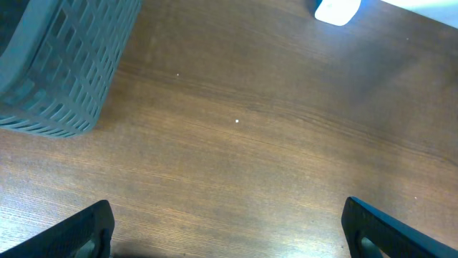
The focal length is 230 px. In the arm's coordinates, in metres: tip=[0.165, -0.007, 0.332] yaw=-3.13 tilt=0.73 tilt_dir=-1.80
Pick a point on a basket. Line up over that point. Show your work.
Basket: pixel (64, 36)
Spot straight below the gripper: (189, 193)
Error right in the image ~ -0.146 m
Error up in the image ~ 0.162 m
Image right, in the arm's axes = (cos(yaw), sin(yaw)) = (cos(-3.13), sin(-3.13)) = (-1.000, -0.012)
Image up, in the arm's axes = (-sin(yaw), cos(yaw)) = (0.012, -1.000)
Move = error right * image right + error up * image up = -0.146 * (-1.000, -0.012) + 0.162 * (0.012, -1.000) = (0.148, -0.160) m
Goal = tip + move = (0.165, -0.007) + (0.148, -0.160) = (0.313, -0.167) m
Length of the move = sqrt(0.148**2 + (-0.160)**2) = 0.218 m
Already lined up (within 0.02 m)? 0.218 >= 0.02, so no
